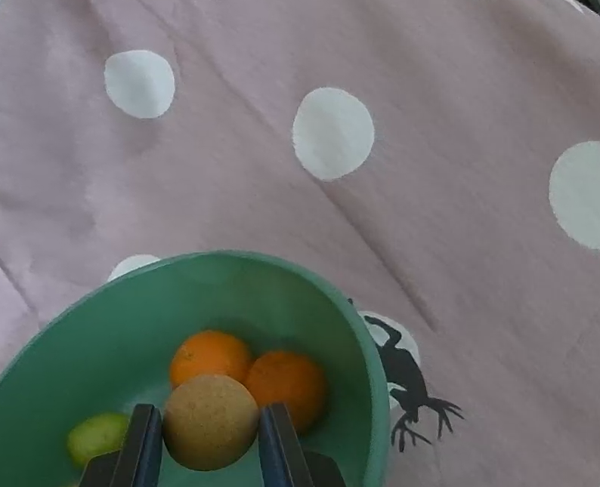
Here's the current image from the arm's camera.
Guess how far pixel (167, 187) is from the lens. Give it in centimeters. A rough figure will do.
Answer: The depth is 38 centimeters.
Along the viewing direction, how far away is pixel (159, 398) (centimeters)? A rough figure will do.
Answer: Approximately 26 centimeters.
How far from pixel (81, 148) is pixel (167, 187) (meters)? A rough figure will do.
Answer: Straight line: 0.08 meters.
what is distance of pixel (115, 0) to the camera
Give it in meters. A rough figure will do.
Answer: Close to 0.36 meters.
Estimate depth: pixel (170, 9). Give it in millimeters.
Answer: 365 millimeters or so.
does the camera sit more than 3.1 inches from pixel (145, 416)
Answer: Yep.
